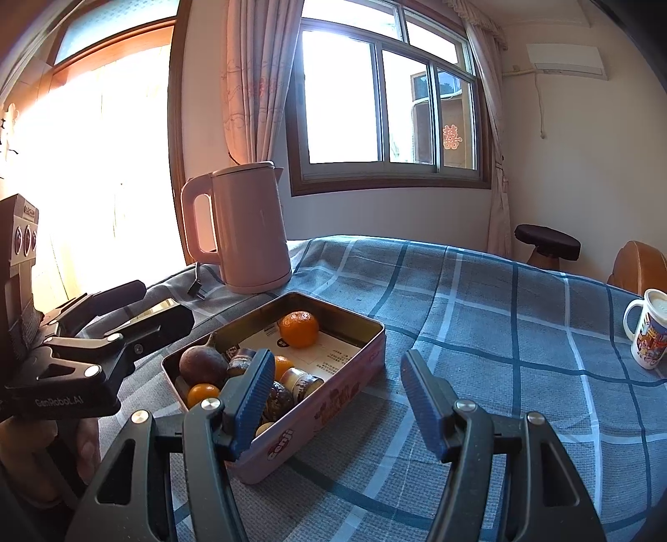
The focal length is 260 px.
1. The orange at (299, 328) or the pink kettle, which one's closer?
orange
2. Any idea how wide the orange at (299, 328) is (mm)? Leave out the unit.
47
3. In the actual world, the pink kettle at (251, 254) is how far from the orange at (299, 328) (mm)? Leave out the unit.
205
